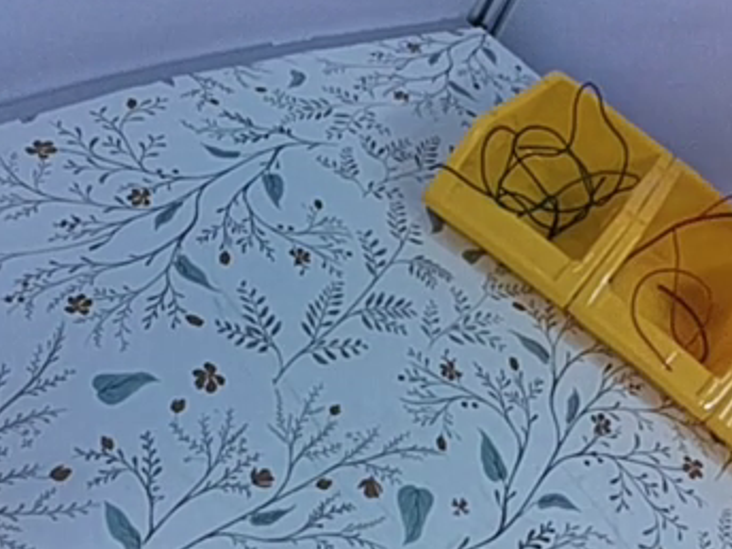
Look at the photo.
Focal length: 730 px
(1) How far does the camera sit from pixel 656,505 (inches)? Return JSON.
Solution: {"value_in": 15.9}
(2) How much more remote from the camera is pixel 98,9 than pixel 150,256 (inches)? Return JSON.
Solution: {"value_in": 2.4}
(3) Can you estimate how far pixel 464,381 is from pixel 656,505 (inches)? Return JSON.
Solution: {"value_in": 5.6}
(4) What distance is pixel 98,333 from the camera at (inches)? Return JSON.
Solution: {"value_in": 14.2}
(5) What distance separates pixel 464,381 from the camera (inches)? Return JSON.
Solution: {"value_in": 16.6}
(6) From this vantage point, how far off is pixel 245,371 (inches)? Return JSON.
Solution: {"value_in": 14.8}
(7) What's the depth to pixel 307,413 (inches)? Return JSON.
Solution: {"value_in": 14.6}
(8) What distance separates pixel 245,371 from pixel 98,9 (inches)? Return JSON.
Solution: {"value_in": 11.1}
